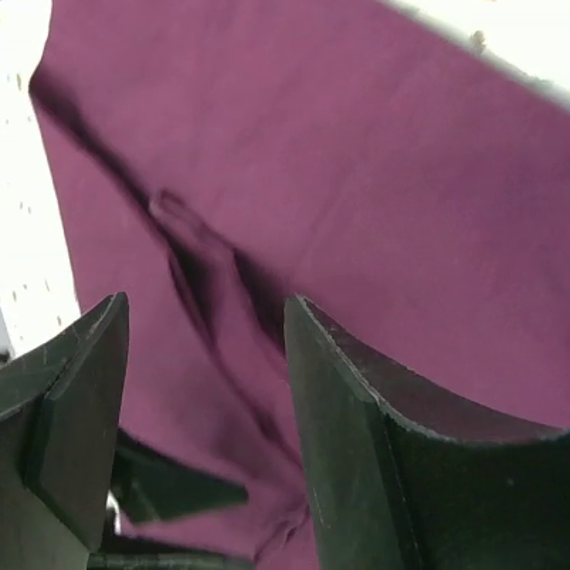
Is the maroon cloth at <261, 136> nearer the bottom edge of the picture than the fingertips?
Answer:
no
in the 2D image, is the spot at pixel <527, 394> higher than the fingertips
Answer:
no
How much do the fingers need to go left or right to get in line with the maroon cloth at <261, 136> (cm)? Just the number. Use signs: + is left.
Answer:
-2.9
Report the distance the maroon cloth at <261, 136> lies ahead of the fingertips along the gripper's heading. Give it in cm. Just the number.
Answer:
16.3
